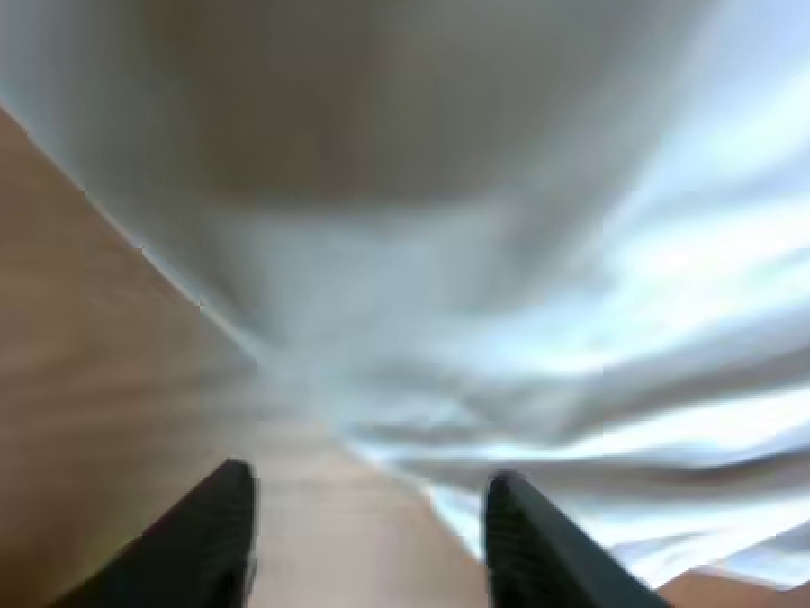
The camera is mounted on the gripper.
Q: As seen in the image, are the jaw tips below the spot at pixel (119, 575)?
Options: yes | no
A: no
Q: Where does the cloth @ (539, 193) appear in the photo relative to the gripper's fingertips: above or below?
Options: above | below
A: above
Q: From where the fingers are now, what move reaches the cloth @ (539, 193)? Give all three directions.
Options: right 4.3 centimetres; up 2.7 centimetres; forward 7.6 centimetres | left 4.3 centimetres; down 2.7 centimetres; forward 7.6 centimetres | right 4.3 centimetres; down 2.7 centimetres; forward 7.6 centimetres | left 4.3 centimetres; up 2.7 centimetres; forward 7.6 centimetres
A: right 4.3 centimetres; up 2.7 centimetres; forward 7.6 centimetres
